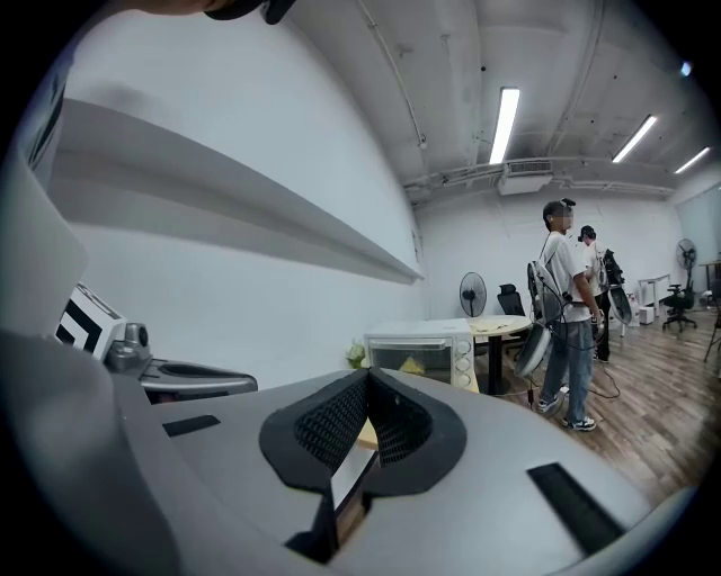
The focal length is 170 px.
1. Less than 90 cm between the lens and the toaster oven at (x=423, y=354)? Yes or no?
yes
2. Less than 80 cm between the lens and the surface at (x=391, y=313)? Yes or no?
no
3. Less than 91 cm between the lens and the surface at (x=481, y=368)? Yes or no?
no
4. Less than 500 cm between the lens and the surface at (x=477, y=266)? Yes or no?
yes
5. Less than 500 cm between the lens and the surface at (x=493, y=279)? Yes or no?
yes
6. Less than 100 cm between the lens and the surface at (x=362, y=347)? Yes or no?
yes
7. How much distance separates the camera from the surface at (x=362, y=295)? Reply in plain English.
In this image, the depth of the surface at (x=362, y=295) is roughly 111 cm.
8. Give me the depth of the surface at (x=473, y=232). Reply in plain English.
In this image, the depth of the surface at (x=473, y=232) is roughly 283 cm.
